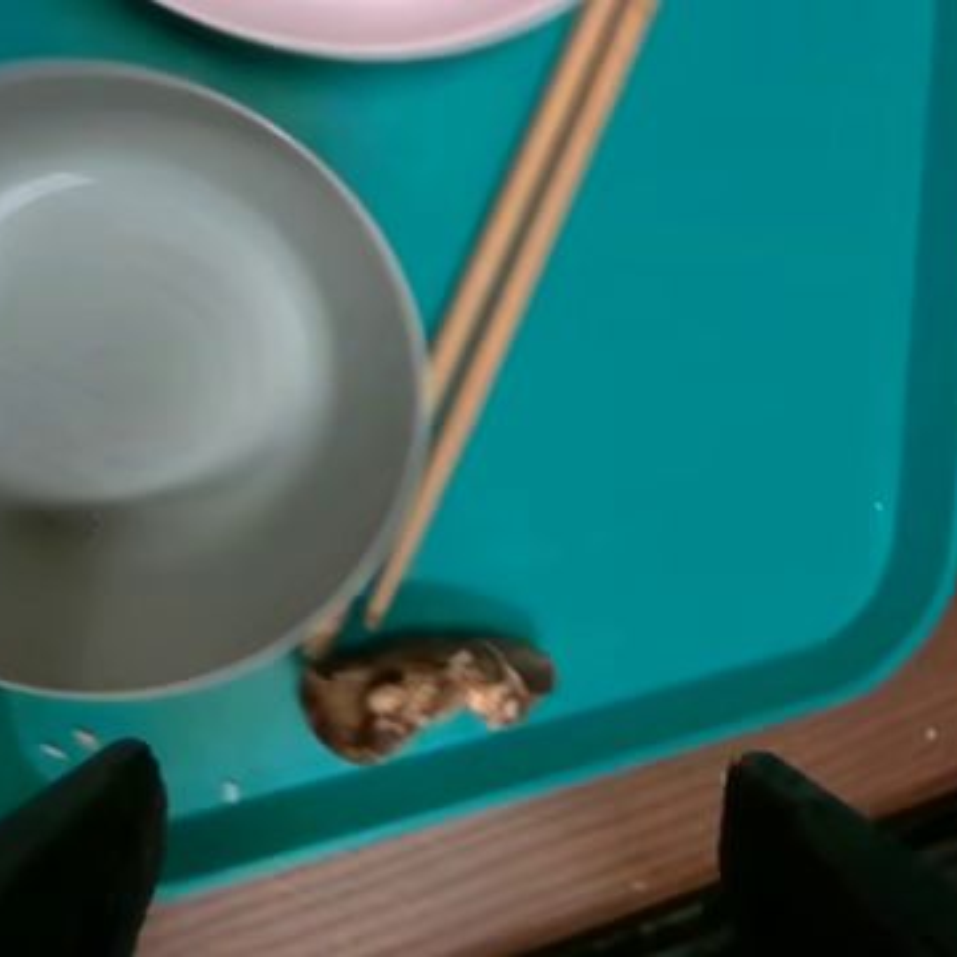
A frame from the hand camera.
Suppose the robot wants the white bowl at (81, 426) to leave its view as fast as possible. Should it rotate the camera right or left?
Right.
To set a sponge in the same half of the image as the white bowl at (81, 426), should the robot put it in the left or right half?
Left.
